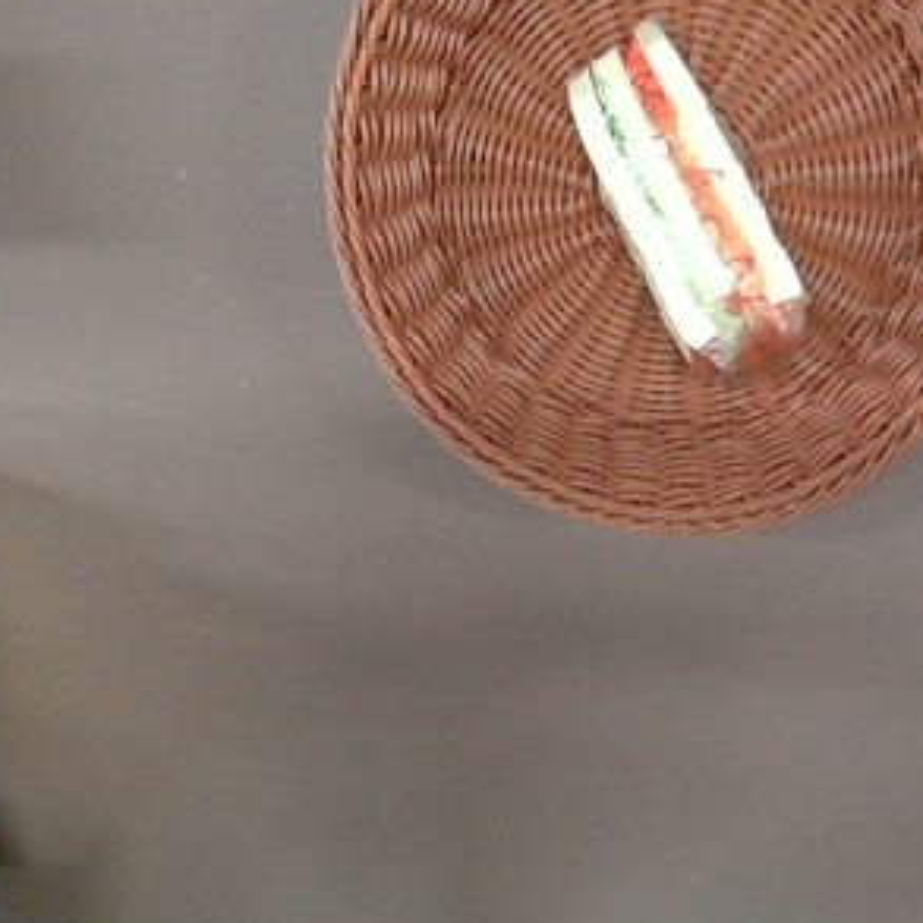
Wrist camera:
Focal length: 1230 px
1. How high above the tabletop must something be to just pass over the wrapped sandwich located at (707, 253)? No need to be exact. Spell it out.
Thirteen centimetres
